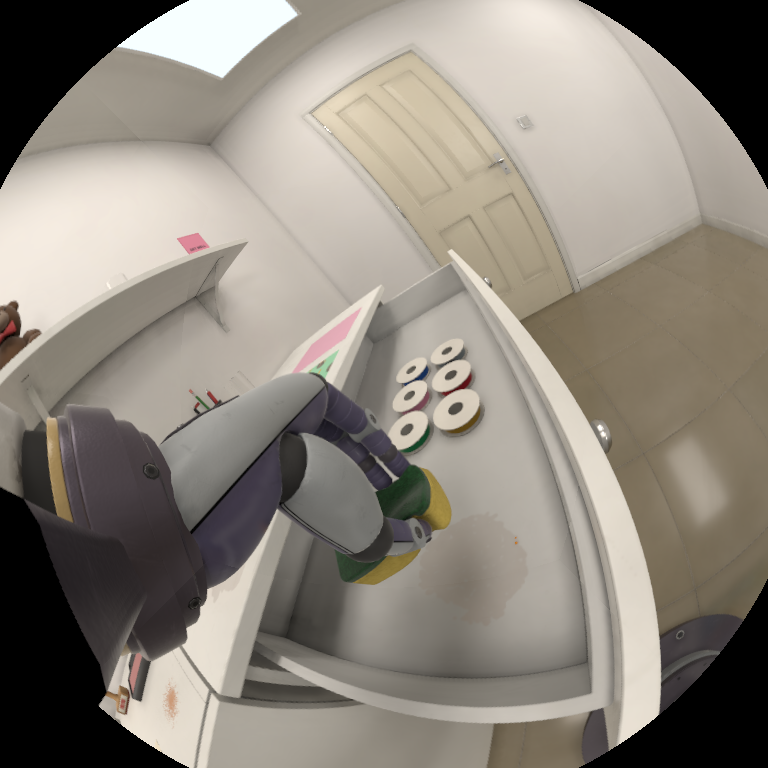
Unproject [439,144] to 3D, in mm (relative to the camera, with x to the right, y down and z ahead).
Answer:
(325, -1404, 1037)

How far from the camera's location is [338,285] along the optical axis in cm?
166.1

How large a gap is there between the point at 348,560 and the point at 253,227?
1.592 meters

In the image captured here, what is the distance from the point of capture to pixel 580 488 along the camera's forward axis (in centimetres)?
12.1

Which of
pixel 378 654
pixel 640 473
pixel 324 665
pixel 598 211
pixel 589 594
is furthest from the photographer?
pixel 598 211

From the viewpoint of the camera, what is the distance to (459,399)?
0.393 metres

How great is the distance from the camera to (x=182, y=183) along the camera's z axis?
0.754 meters

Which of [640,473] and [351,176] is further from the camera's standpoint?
[351,176]

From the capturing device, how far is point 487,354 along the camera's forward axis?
1.515 feet

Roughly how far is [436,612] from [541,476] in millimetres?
184

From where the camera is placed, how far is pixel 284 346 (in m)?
1.030

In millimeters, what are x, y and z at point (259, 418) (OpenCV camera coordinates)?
(-38, 11, 73)

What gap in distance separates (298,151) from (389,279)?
1.090 m

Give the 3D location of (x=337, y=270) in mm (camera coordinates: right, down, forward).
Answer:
(-310, -756, 1597)

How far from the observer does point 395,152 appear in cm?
109.8

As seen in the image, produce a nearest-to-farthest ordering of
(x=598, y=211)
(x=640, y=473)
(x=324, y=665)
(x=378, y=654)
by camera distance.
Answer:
(x=324, y=665) → (x=378, y=654) → (x=640, y=473) → (x=598, y=211)

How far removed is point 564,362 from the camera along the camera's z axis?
112.7 cm

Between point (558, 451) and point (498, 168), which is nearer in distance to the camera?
point (558, 451)

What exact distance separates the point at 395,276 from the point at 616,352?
137.6cm

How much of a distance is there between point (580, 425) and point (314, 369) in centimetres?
49.0

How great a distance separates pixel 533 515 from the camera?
0.691ft

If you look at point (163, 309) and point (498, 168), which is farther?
point (498, 168)

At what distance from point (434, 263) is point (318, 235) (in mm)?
771
